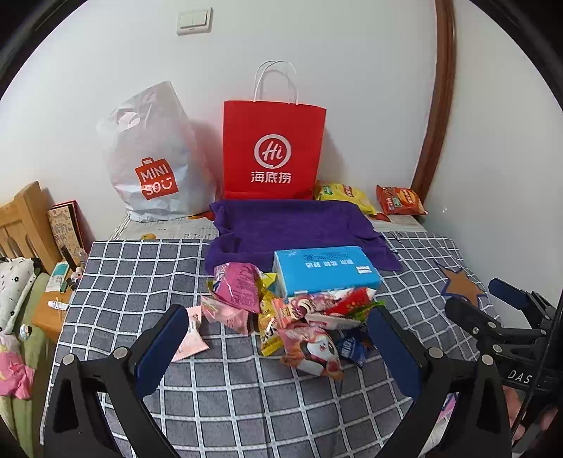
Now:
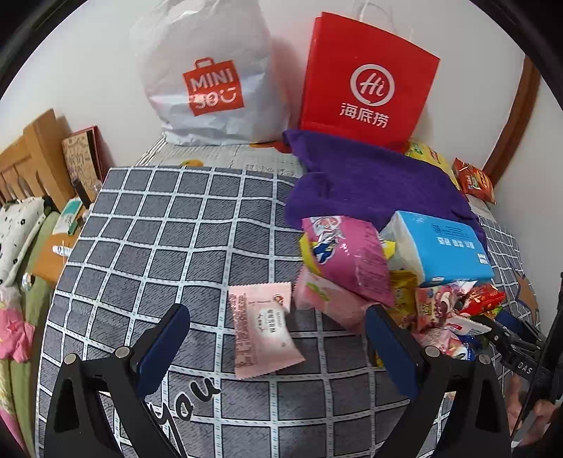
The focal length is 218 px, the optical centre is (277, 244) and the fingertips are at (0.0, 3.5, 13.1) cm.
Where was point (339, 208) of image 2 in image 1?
[237, 257]
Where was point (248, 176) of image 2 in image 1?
[183, 243]
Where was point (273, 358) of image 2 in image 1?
[190, 347]
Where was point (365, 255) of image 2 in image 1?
[239, 283]
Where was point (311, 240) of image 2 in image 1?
[215, 280]
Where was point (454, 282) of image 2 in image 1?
[323, 292]
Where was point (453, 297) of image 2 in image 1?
[316, 302]
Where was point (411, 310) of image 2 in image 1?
[274, 313]
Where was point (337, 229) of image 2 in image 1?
[225, 271]
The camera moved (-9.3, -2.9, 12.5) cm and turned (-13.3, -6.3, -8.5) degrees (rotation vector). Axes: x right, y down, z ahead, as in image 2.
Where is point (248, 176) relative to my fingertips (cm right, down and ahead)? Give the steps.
In image 1: (183, 243)
Lens distortion: too large to triangulate
Depth by eye ≈ 27.9 cm
Right of the camera ≈ -3.9 cm
Down from the camera ≈ -9.0 cm
Offset = (right, down, depth) - fingertips = (-3.9, -9.0, 27.9) - (0.0, 3.5, 13.1) = (-3.9, -12.5, 14.8) cm
Between the fingers? no
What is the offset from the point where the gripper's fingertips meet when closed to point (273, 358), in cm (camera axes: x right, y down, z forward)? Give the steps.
In image 1: (190, 347)
Lens distortion: too large to triangulate
Depth by eye ≈ 14.6 cm
Right of the camera ≈ -0.3 cm
Down from the camera ≈ 8.5 cm
Offset = (right, down, depth) - fingertips = (-0.3, 8.5, 14.6) - (0.0, 3.5, 13.1) = (-0.3, 5.0, 1.5) cm
Between the fingers? no
